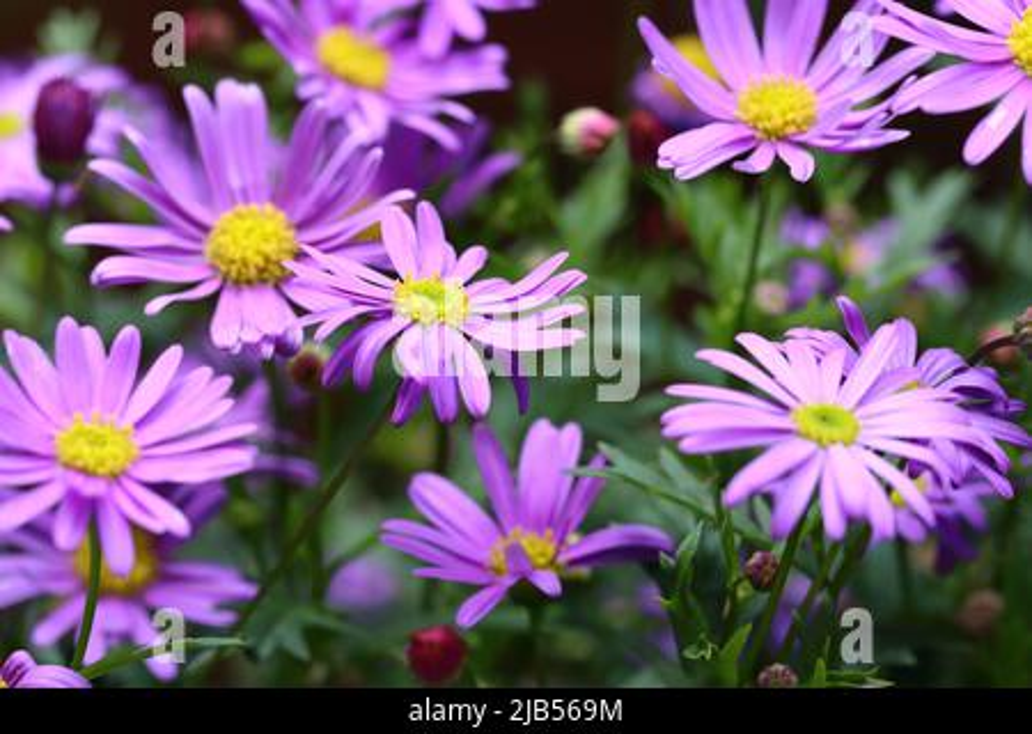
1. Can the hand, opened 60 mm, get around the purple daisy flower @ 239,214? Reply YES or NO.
YES
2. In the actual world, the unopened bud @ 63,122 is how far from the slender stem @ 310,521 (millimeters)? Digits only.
55
